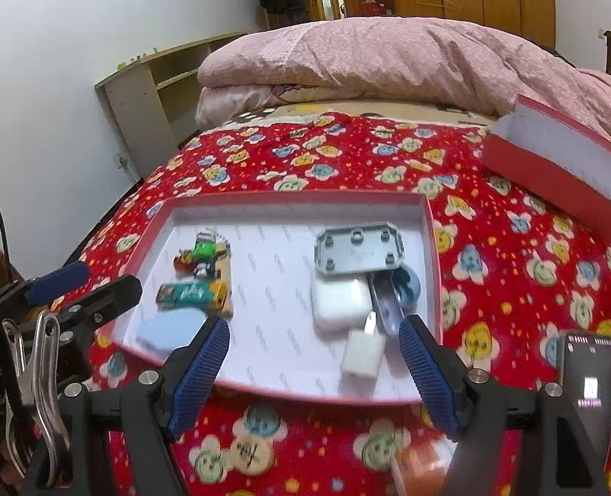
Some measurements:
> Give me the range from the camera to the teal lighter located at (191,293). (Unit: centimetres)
23.0 cm
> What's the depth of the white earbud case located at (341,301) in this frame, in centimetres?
20.1 cm
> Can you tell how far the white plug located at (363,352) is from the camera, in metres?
0.171 m
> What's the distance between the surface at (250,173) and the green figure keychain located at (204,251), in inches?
7.2 in
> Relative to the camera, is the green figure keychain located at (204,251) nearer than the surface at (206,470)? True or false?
false
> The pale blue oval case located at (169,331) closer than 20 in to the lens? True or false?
true
